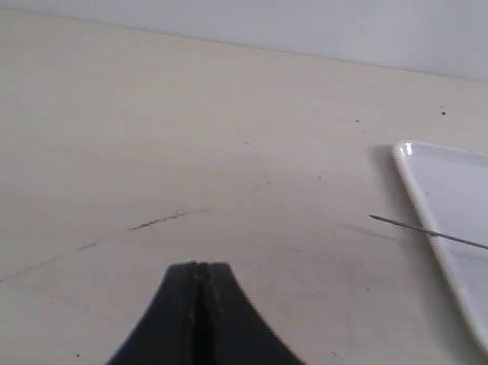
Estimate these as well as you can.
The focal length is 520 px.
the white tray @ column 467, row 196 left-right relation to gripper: right
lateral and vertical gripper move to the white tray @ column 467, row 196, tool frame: right by 24.6 centimeters, then down by 12.3 centimeters
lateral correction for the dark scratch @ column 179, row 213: left by 1.1 centimeters
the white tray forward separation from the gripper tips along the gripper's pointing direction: 33.2 centimeters
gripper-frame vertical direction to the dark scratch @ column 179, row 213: down
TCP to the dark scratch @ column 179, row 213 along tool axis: 25.4 centimeters
